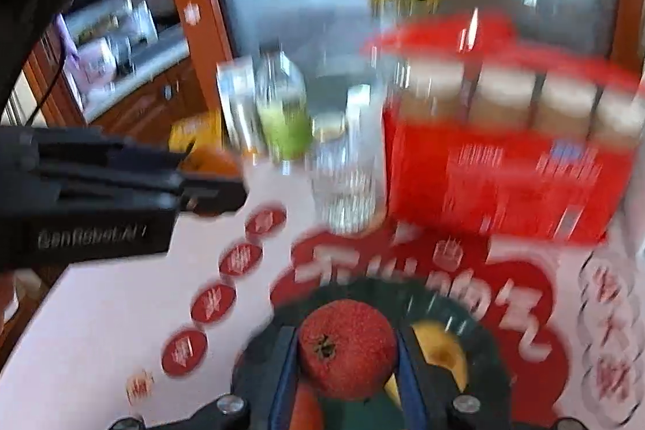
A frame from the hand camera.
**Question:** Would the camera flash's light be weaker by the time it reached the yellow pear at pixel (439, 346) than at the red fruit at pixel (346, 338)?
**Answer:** yes

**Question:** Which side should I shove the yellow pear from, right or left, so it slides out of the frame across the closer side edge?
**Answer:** left

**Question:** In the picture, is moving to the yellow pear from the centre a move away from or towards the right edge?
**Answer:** towards

